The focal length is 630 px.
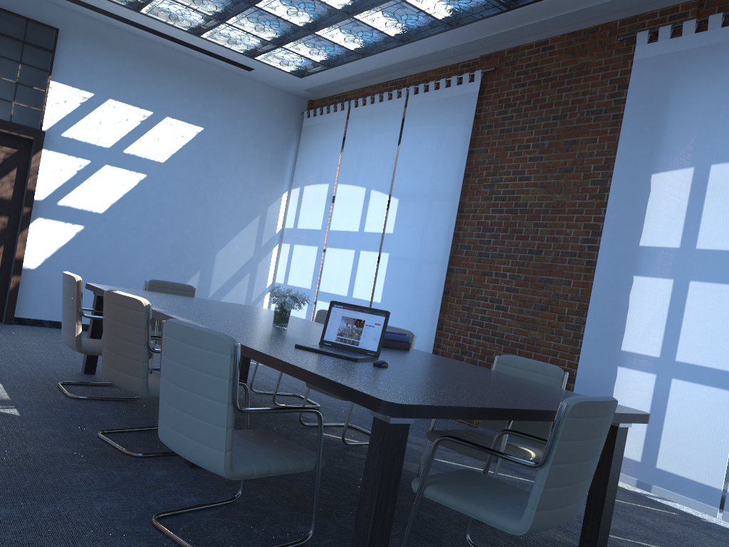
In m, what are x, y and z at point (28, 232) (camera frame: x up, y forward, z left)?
(0.82, 7.82, 4.17)

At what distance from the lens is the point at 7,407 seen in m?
4.22

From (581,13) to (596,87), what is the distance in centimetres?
66

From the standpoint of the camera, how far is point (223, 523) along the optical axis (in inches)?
116

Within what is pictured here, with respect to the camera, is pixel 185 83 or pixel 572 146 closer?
pixel 572 146

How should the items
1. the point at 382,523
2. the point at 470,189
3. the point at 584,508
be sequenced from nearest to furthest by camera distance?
1. the point at 382,523
2. the point at 584,508
3. the point at 470,189

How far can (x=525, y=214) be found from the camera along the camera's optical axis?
20.6 feet

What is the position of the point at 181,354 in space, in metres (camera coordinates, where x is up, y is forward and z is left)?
(-0.23, 2.60, 0.75)

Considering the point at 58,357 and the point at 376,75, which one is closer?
the point at 58,357

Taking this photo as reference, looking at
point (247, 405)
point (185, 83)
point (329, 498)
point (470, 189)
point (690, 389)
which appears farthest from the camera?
point (185, 83)

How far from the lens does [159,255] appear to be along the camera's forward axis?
890 cm

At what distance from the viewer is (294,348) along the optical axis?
338 centimetres

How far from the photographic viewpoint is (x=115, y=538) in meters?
2.60

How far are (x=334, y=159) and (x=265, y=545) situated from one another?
7.00 m

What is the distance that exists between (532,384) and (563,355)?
7.16ft

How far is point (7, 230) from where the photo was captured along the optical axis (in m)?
7.81

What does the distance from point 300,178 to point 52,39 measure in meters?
3.72

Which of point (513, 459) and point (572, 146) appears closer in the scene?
point (513, 459)

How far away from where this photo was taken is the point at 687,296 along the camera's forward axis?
15.8 ft

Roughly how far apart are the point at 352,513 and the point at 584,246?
349 centimetres

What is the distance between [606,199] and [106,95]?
6382 mm

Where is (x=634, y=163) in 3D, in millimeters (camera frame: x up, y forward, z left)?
(1140, 5319, -2278)

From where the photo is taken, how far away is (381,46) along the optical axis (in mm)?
7355
